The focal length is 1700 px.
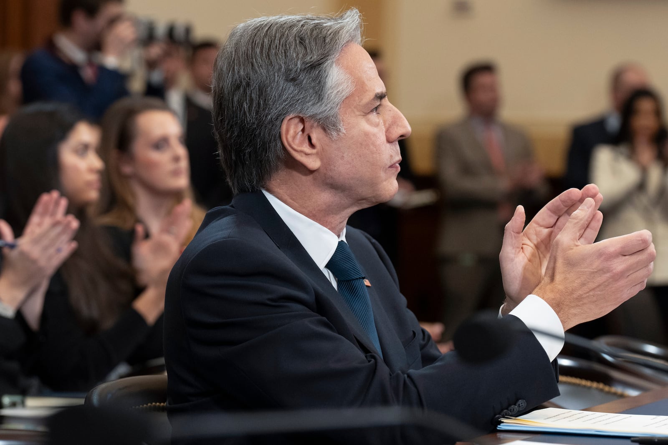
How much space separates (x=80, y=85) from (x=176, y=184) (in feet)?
7.09

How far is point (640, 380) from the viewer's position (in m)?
4.02

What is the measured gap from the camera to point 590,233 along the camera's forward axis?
8.98 feet

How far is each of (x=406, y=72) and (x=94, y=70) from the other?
4340 millimetres

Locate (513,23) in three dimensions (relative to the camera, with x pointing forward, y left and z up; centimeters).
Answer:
(1182, -125, 138)

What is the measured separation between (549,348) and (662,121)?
6.27 m

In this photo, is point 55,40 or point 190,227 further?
point 55,40

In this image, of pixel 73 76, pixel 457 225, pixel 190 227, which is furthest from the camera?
pixel 457 225

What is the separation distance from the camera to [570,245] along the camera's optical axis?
264 cm

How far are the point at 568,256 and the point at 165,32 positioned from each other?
816cm

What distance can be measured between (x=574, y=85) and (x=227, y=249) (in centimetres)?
947

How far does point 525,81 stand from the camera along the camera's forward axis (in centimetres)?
1185

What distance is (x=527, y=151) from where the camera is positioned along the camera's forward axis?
10.2m

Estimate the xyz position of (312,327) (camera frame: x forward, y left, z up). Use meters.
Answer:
(2.40, 0.03, -0.15)

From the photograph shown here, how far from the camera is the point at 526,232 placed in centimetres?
296

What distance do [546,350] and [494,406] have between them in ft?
0.46

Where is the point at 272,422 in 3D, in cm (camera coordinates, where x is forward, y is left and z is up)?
(171, 6, -20)

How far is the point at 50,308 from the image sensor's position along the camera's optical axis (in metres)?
4.81

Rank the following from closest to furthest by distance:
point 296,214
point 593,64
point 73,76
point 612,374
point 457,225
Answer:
point 296,214
point 612,374
point 73,76
point 457,225
point 593,64

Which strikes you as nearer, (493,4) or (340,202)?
(340,202)

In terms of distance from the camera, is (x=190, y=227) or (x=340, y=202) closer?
(x=340, y=202)

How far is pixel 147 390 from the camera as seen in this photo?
9.83 feet

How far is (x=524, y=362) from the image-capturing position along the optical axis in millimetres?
2436
